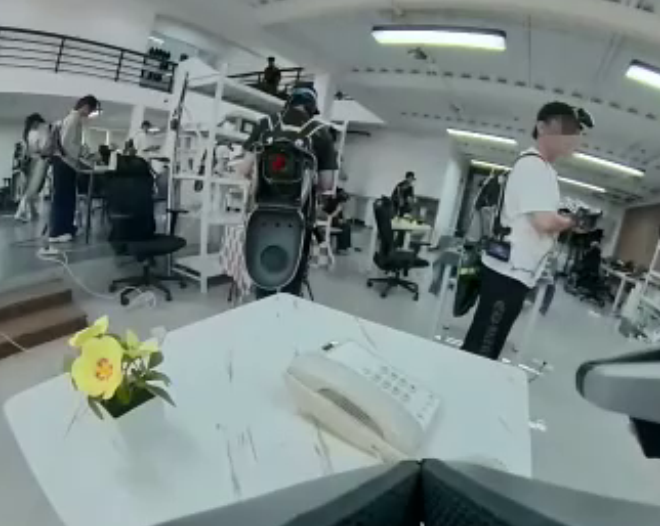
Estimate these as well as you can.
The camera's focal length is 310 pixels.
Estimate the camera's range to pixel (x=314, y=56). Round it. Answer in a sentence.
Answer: The photo places pixel (x=314, y=56) at a depth of 4.0 m.
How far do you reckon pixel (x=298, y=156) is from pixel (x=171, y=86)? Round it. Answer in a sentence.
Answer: Measured in 3D, the distance from pixel (x=298, y=156) to pixel (x=171, y=86) is 5.6 m.
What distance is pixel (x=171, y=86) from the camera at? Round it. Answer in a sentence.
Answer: The estimated depth of pixel (x=171, y=86) from the camera is 5.5 m.
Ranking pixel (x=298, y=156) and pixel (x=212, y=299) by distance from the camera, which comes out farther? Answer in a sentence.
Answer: Between pixel (x=212, y=299) and pixel (x=298, y=156), the one that lies farther from the camera is pixel (x=212, y=299).
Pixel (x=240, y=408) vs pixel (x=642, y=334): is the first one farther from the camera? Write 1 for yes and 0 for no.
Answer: 0
